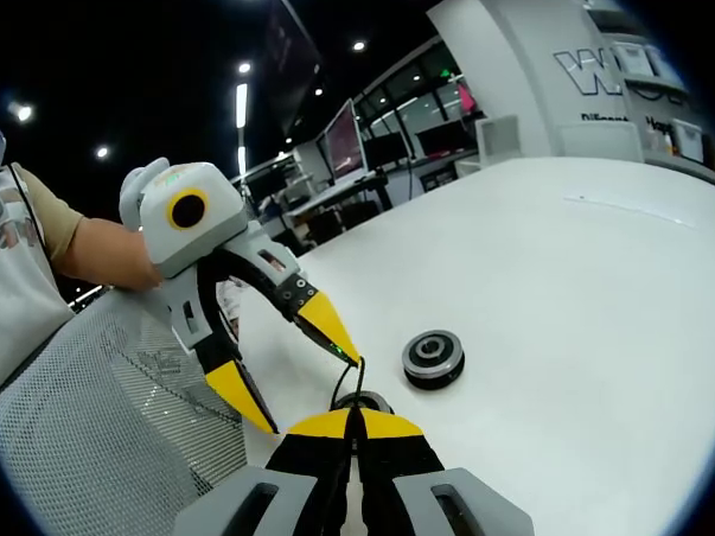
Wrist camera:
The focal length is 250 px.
The surface at (496, 470) is how far from the camera?
[A] 4 centimeters
[B] 2 centimeters
[C] 8 centimeters
C
At what distance from the camera does the surface at (524, 229) appear?
[A] 50 centimeters
[B] 29 centimeters
B
So how far away from us is the surface at (372, 259) in this picture?
[A] 59 centimeters
[B] 40 centimeters
B
